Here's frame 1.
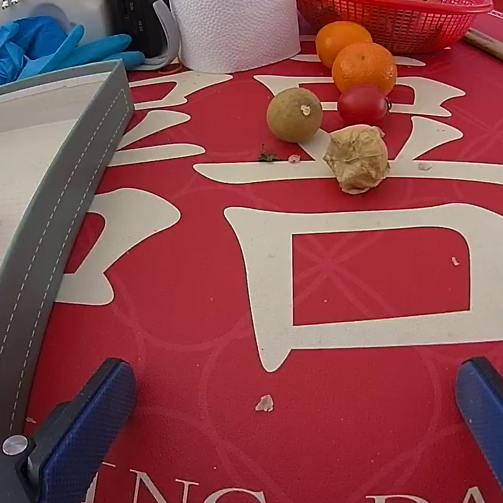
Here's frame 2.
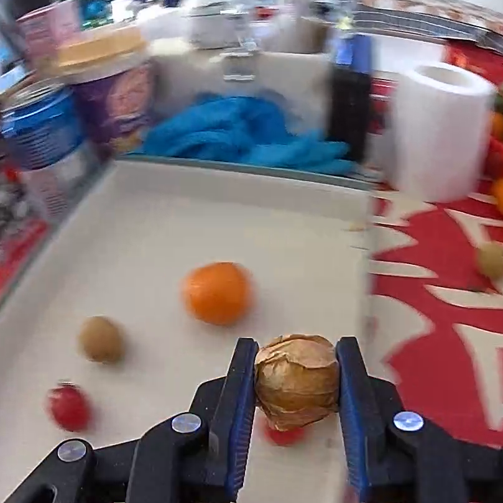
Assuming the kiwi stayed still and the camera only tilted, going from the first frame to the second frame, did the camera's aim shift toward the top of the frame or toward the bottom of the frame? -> Toward the top of the frame.
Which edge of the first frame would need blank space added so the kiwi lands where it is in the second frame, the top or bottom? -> Top.
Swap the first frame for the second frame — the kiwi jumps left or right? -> Left.
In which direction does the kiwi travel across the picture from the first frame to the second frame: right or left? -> Left.
